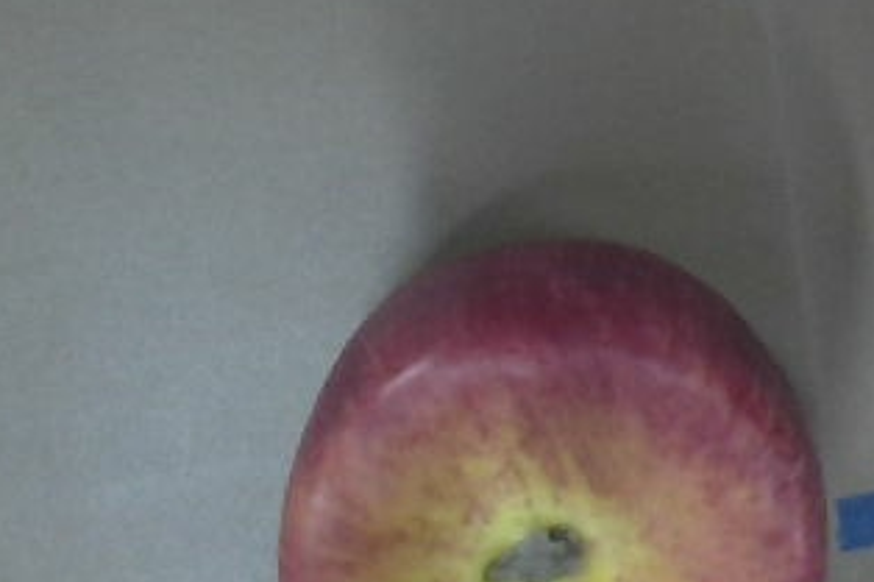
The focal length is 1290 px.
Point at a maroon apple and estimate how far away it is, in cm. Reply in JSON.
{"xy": [555, 516], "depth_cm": 15.4}
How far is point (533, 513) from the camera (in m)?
0.154
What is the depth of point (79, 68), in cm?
19.7
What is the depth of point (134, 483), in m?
0.215
